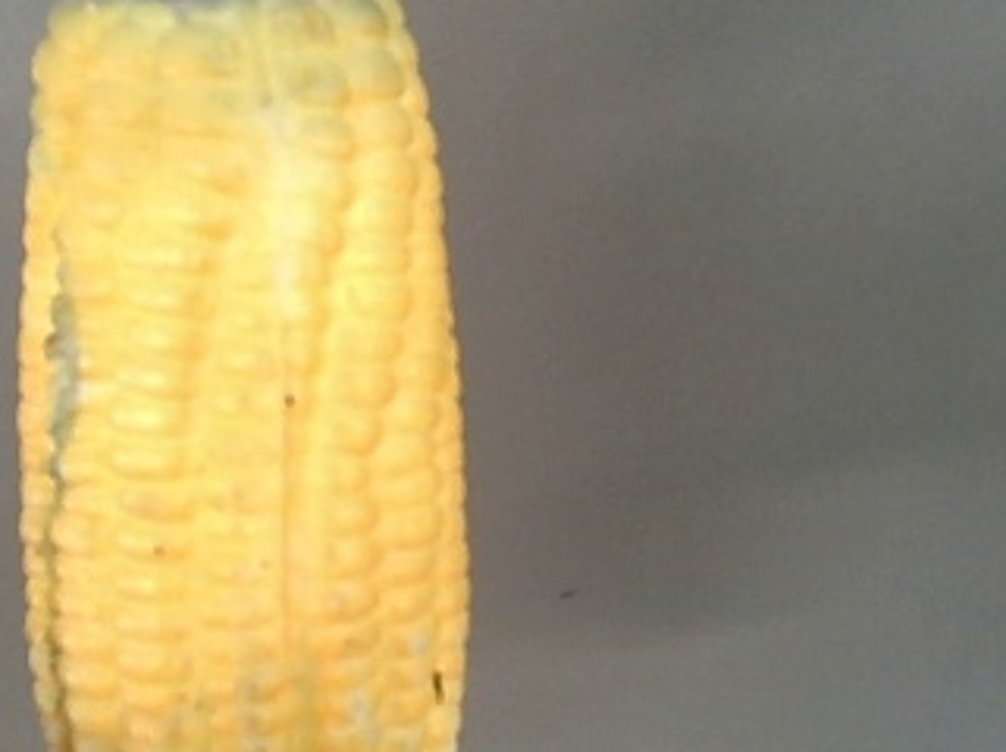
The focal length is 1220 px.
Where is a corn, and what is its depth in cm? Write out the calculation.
Location: (236, 339)
Endpoints: (31, 577), (466, 560)
Apparent span = √((466 − 31)² + (577 − 560)²) = 435 px
True span ≈ 4.4 cm
Depth = focal length × true span / apparent span = 1220 × 4.4 / 435 = 12.3 cm
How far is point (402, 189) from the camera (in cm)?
11.6
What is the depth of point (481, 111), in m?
0.27
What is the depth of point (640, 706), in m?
0.33
